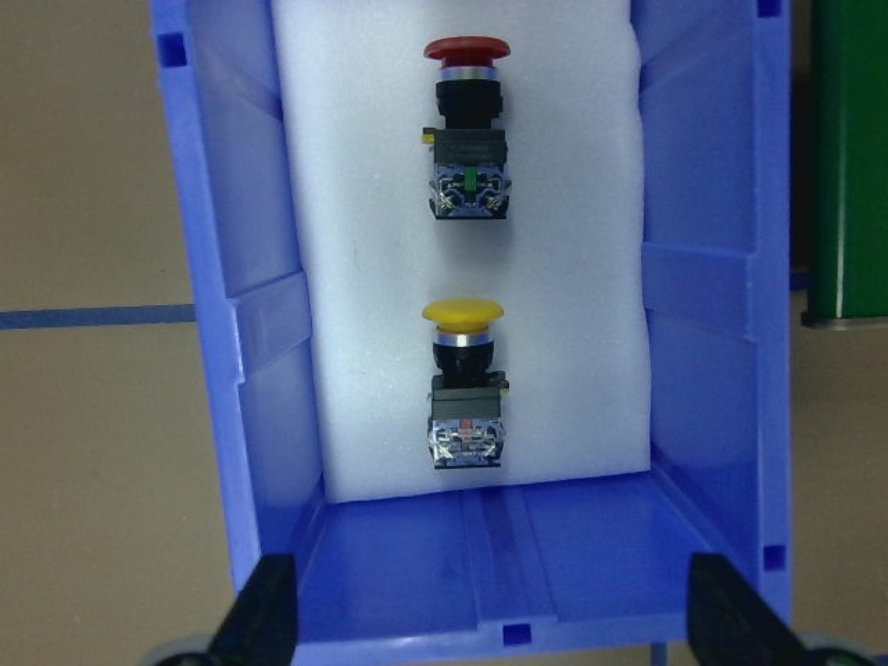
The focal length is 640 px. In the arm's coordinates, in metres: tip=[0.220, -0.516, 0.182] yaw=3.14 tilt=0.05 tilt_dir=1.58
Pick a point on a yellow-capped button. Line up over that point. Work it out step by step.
Yellow-capped button: pixel (458, 315)
Where the gripper would land: (474, 414)
Offset right in the image ≈ -0.006 m
Offset up in the image ≈ 0.046 m
Image right, in the arm's axes = (cos(yaw), sin(yaw)) = (cos(3.14), sin(3.14)) = (-1.000, 0.002)
Image up, in the arm's axes = (-sin(yaw), cos(yaw)) = (-0.002, -1.000)
Move = offset right * image right + offset up * image up = -0.006 * (-1.000, 0.002) + 0.046 * (-0.002, -1.000) = (0.006, -0.046) m
New position = tip + move = (0.220, -0.516) + (0.006, -0.046) = (0.226, -0.562) m
Length of the move = sqrt(0.006^2 + (-0.046)^2) = 0.046 m
Lined up already (within 0.02 m)? 0.046 >= 0.02, so no
